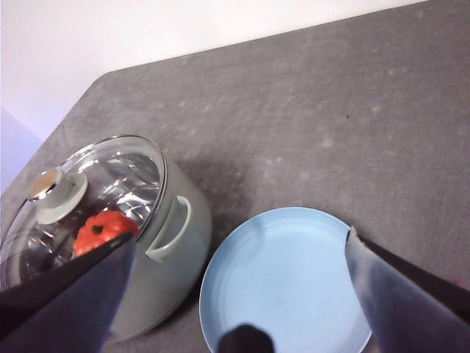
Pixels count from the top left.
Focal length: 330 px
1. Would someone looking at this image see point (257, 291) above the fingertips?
no
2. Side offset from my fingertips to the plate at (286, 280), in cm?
right by 5.4 cm
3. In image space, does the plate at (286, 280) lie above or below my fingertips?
below
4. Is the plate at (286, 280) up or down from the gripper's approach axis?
down
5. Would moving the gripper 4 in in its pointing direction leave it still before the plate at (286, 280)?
yes
